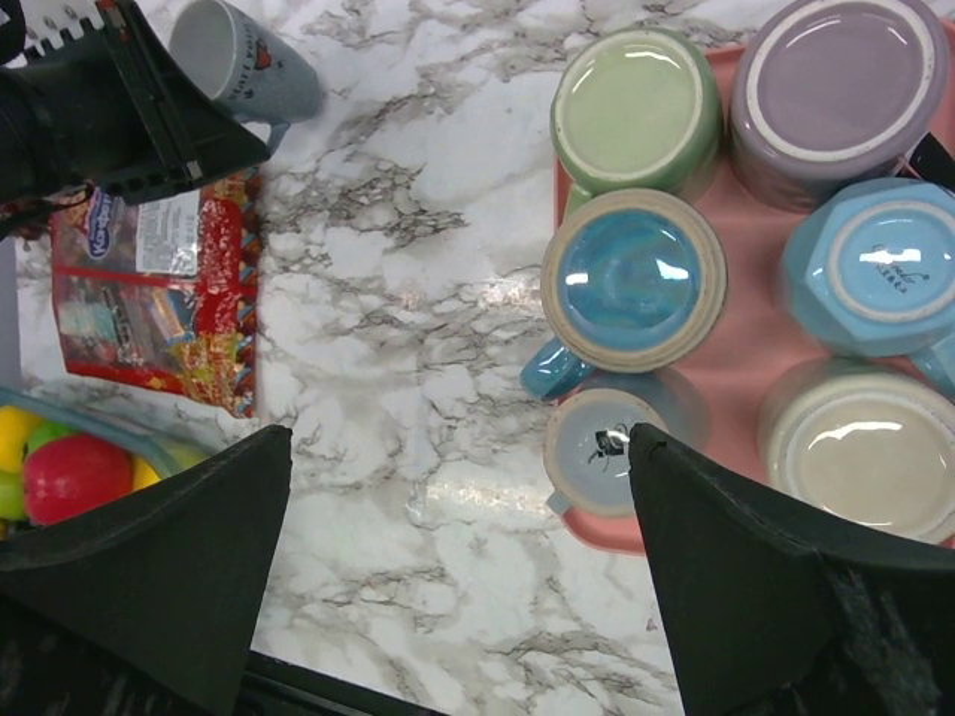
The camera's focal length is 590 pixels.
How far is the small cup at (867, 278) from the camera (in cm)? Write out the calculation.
Actual size ≈ 7.2 cm
Opposite edges: (867, 182), (867, 355)
Size in pixels = 355 - 182 = 173 px
Distance = focal length * actual size / size in pixels = 590 * 7.2 / 173 = 24.6 cm
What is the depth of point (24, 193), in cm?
27.8
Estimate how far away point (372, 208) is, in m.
0.452
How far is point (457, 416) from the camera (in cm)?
43.4
